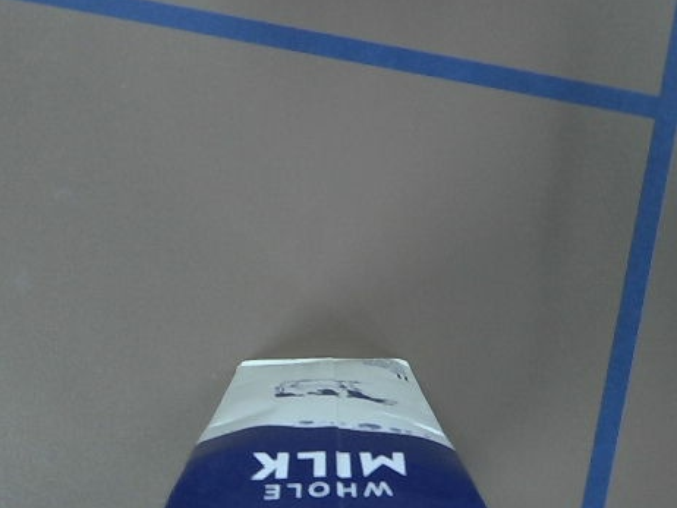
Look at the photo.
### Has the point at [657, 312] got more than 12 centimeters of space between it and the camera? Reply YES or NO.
YES

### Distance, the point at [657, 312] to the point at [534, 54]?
12.5 centimeters

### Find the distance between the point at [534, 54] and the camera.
29.6 centimeters

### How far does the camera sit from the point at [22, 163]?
29.1 centimeters

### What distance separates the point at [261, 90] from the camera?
29.3 centimeters

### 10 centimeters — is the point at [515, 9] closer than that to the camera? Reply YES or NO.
NO

